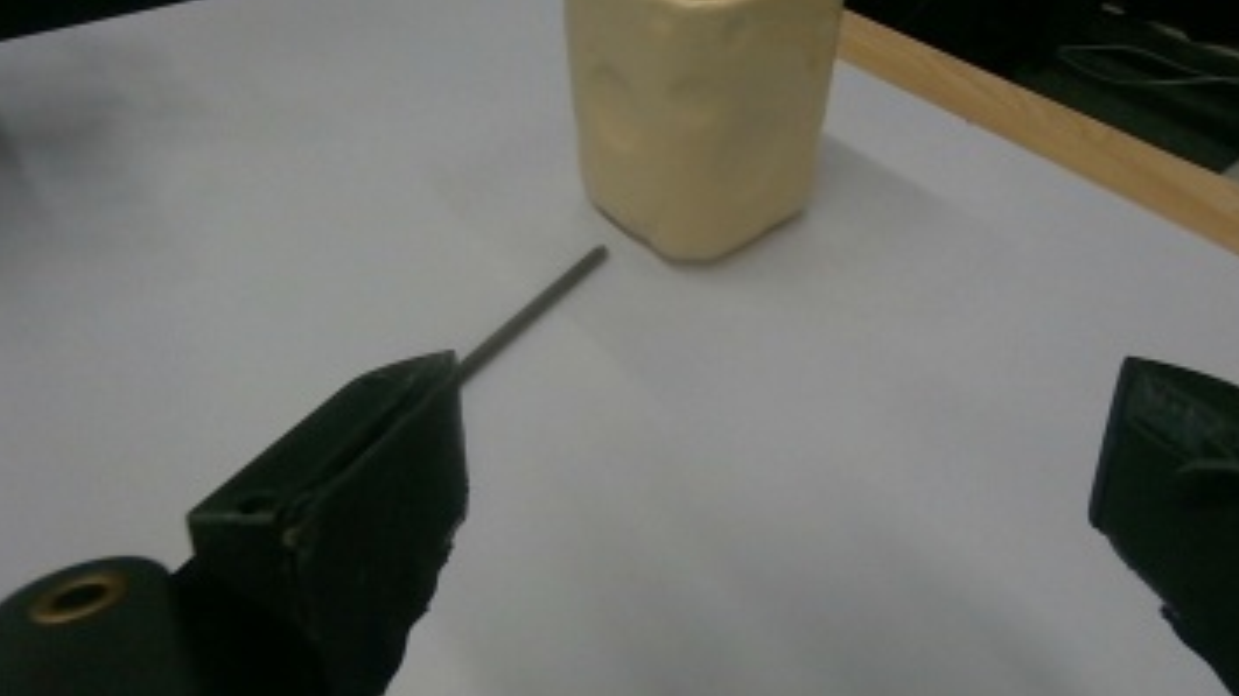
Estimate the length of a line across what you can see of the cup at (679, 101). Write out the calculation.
Real span ≈ 9.6 cm
Edges: (575, 101), (827, 101)
Apparent span = 827 − 575 = 252 px
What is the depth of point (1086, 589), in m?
0.222
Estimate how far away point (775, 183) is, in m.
0.304
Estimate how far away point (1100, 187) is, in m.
0.397
